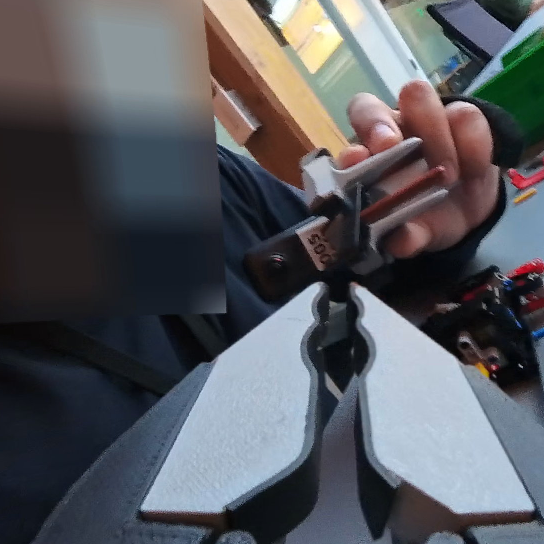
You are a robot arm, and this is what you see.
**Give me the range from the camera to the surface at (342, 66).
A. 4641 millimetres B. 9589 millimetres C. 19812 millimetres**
A.

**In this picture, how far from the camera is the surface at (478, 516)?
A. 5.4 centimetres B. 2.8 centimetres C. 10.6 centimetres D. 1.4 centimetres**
A.

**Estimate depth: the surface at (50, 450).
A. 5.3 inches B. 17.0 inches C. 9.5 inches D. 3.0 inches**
C.

